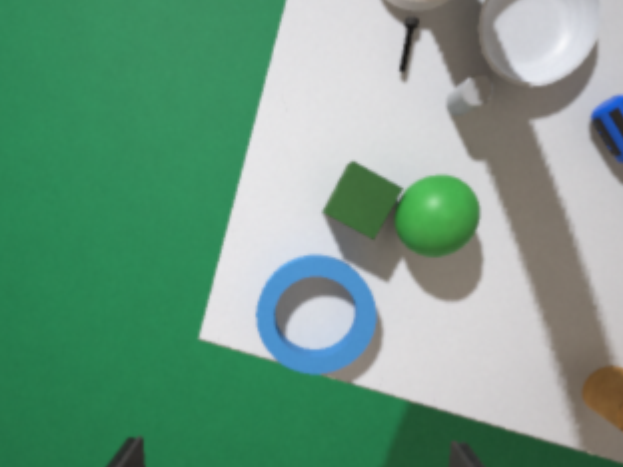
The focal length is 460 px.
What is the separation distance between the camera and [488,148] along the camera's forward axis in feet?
1.424

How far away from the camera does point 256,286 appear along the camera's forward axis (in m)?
0.433

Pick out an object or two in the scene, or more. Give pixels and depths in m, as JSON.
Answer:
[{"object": "ball", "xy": [438, 216], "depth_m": 0.369}, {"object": "cylinder", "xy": [470, 94], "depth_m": 0.389}, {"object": "bowl", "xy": [542, 18], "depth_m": 0.425}, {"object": "cube", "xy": [362, 200], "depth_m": 0.386}, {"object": "bolt", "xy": [410, 26], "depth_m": 0.418}]

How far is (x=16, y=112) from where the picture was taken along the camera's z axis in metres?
1.284

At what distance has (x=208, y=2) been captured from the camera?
50.77 inches

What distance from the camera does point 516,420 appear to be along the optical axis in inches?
17.74

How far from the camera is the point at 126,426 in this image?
53.00 inches
